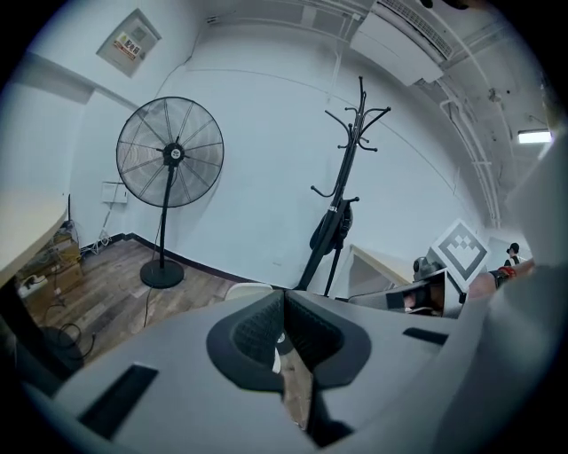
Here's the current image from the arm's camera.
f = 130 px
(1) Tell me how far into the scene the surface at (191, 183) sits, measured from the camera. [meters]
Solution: 0.952 meters
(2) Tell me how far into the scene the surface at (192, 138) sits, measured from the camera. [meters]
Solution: 0.830 meters
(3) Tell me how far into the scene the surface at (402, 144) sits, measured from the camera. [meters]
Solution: 1.319 meters
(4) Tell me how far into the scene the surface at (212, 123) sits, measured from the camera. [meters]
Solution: 0.859 meters
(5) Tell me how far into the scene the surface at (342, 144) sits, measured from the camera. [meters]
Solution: 1.246 meters
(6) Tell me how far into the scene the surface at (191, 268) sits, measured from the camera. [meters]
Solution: 1.296 meters
